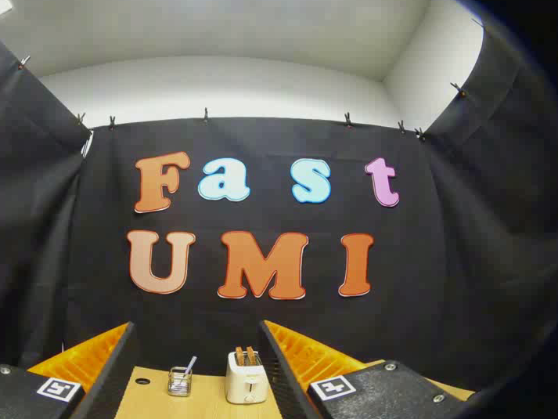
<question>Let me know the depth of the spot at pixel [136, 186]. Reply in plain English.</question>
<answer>From the lens, the spot at pixel [136, 186] is about 40.0 inches away.</answer>
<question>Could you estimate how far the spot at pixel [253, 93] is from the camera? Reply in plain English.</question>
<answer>From where the picture was taken, the spot at pixel [253, 93] is about 77.5 inches away.</answer>
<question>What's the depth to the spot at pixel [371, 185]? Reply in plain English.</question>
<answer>The camera depth at the spot at pixel [371, 185] is 47.0 inches.</answer>
